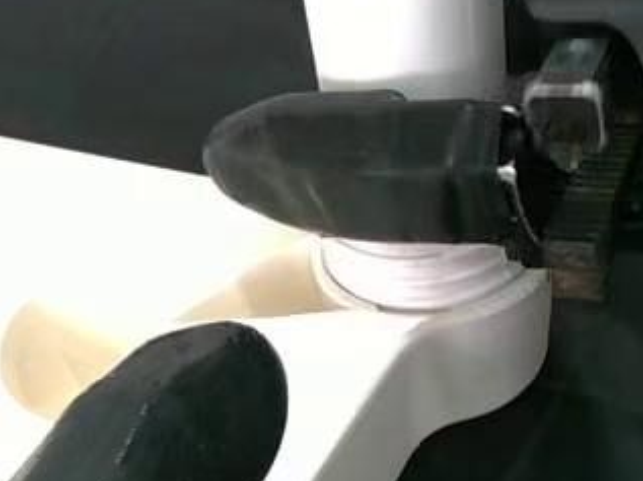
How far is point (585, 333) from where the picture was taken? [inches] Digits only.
9
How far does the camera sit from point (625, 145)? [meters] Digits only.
0.12
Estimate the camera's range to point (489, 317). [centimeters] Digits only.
19
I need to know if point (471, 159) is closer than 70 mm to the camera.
No.
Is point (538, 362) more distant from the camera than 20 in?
No.
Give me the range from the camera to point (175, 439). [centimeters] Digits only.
7
